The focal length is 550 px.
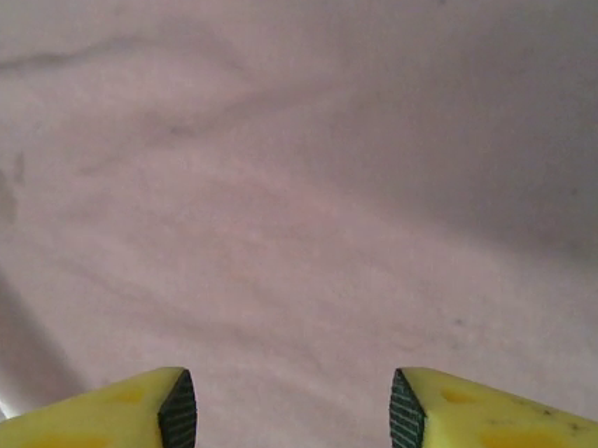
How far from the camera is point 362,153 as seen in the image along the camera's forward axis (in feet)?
0.525

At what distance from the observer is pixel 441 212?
0.154 metres

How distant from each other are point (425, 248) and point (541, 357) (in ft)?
0.135

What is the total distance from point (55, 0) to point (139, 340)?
125mm

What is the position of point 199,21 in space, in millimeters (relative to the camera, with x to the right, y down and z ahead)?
(-32, -65, 173)

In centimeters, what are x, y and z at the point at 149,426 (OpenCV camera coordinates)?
(-1.9, 2.6, 7.2)

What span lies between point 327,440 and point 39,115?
14.9 centimetres

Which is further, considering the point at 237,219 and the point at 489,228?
the point at 237,219

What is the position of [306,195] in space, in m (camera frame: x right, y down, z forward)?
(0.002, -0.009, 0.166)

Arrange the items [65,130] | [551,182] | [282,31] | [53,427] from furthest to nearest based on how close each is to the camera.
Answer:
[65,130]
[282,31]
[551,182]
[53,427]

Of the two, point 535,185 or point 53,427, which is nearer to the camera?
point 53,427

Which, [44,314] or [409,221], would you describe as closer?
[409,221]

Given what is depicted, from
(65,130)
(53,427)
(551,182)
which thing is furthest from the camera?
(65,130)

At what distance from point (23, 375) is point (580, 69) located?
0.694 feet

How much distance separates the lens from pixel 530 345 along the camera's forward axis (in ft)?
0.489

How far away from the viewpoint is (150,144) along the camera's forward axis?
182mm

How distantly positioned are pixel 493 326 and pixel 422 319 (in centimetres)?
1.9

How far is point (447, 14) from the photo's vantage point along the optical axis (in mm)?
149

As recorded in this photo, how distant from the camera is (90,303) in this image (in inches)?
7.70

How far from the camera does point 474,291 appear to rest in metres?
0.153

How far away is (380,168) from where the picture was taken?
0.159 m

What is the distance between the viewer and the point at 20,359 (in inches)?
8.16

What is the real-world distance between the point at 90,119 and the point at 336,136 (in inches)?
3.51
